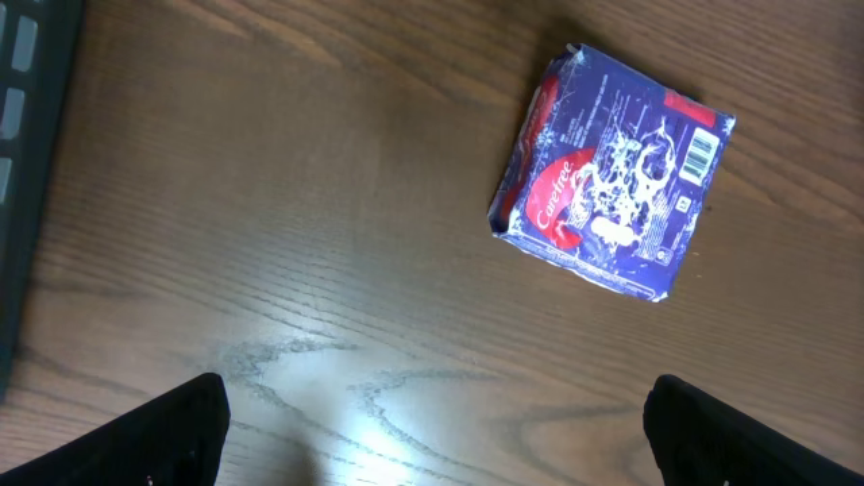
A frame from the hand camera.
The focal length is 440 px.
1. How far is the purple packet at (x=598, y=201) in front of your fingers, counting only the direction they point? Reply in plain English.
17.5 centimeters from the fingertips.
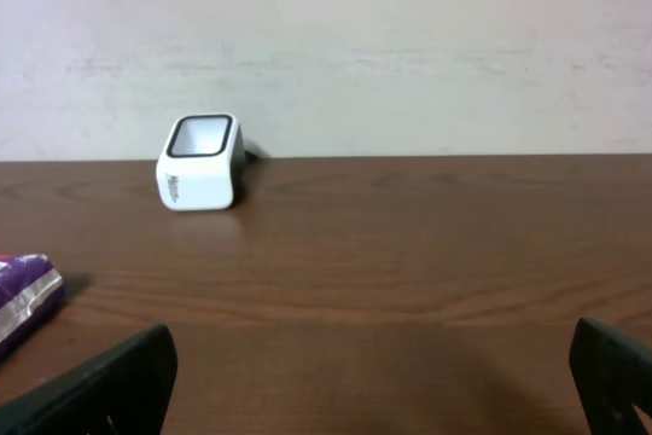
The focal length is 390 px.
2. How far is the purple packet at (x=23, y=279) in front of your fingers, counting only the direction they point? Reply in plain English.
18.5 centimeters from the fingertips.
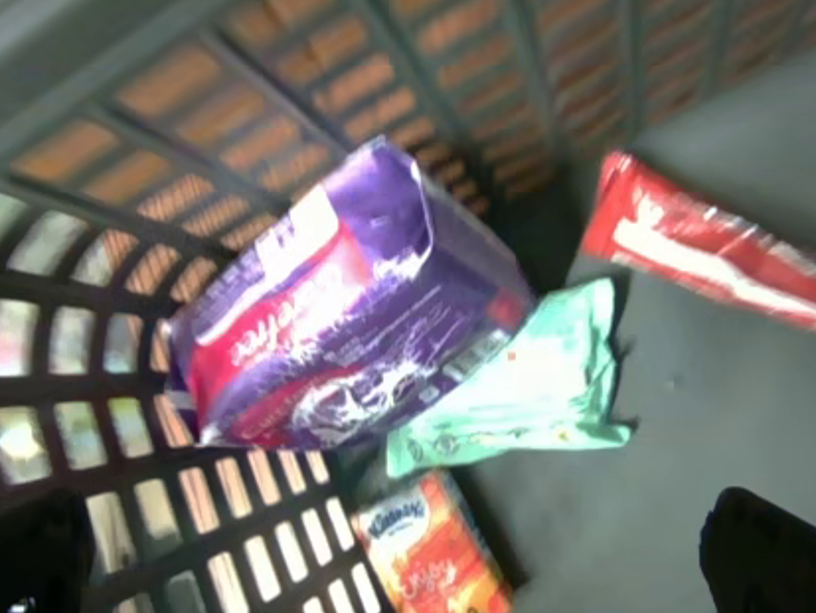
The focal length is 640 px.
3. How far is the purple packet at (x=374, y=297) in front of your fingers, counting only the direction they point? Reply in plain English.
12.6 centimeters from the fingertips.
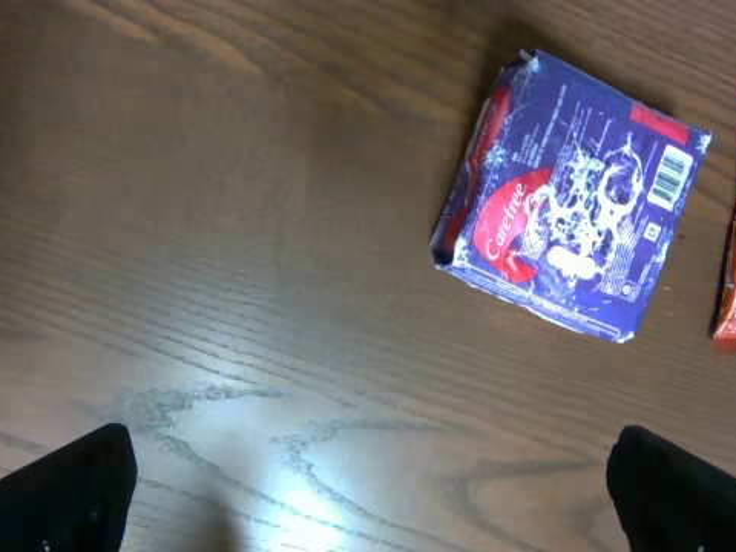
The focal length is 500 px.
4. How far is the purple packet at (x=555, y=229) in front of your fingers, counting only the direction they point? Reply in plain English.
17.5 centimeters from the fingertips.
